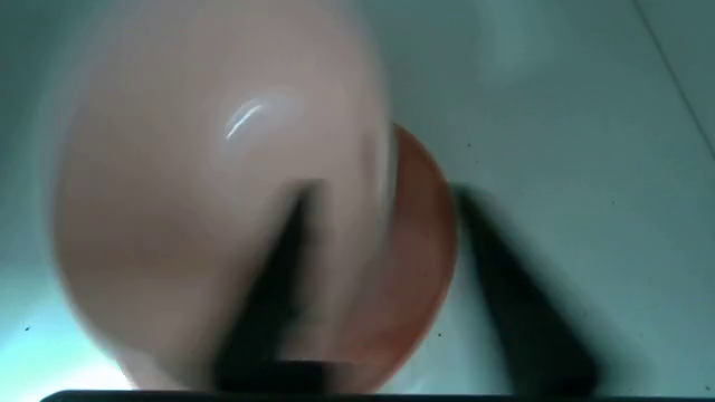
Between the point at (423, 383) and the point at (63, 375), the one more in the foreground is the point at (423, 383).
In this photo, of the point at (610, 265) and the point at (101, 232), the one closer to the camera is the point at (101, 232).
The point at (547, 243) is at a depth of 201 mm.
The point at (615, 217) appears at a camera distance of 201 mm.
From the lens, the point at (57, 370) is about 205 mm away.
